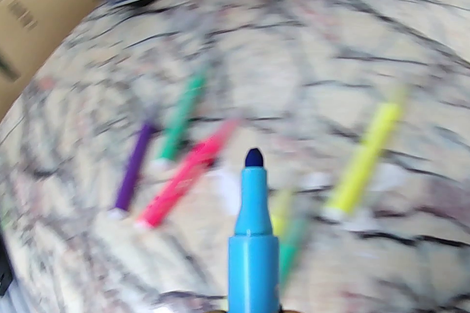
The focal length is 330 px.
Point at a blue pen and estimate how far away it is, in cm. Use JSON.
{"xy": [253, 246], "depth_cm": 8.0}
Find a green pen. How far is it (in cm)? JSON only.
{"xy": [179, 123], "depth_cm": 29.6}
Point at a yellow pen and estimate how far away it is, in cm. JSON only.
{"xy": [343, 199], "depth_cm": 21.1}
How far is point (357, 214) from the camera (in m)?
0.216
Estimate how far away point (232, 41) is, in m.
0.346
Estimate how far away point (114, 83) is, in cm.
38.6
